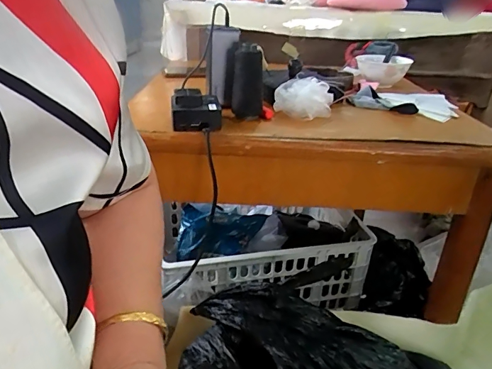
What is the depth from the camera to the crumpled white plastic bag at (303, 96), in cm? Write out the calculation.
Edges: (274, 98), (333, 98)
Real size across the line of sight ≈ 9.7 cm
Size in the image = 333 - 274 = 59 px
Focal length ≈ 400 px
Depth = focal length * real size / size in the image = 400 * 9.7 / 59 = 65.8 cm
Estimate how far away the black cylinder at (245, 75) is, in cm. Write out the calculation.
Edges: (247, 42), (246, 119)
Real size across the line of sight ≈ 11.7 cm
Size in the image = sqrt((247 - 246)^2 + (119 - 42)^2) = 77 px
Depth = focal length * real size / size in the image = 400 * 11.7 / 77 = 60.8 cm
